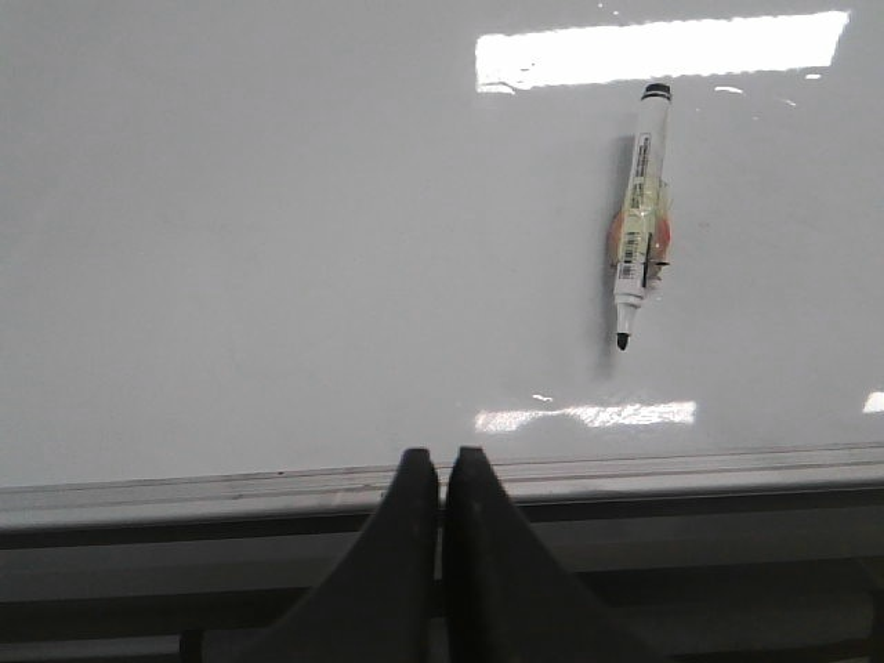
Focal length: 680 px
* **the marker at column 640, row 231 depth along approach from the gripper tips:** 0.23 metres
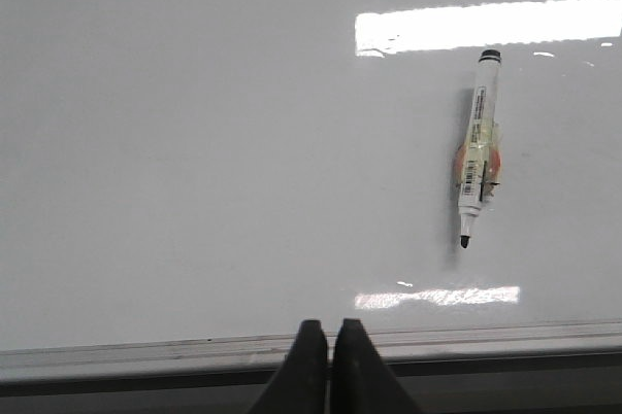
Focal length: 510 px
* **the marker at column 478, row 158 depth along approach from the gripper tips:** 0.23 metres
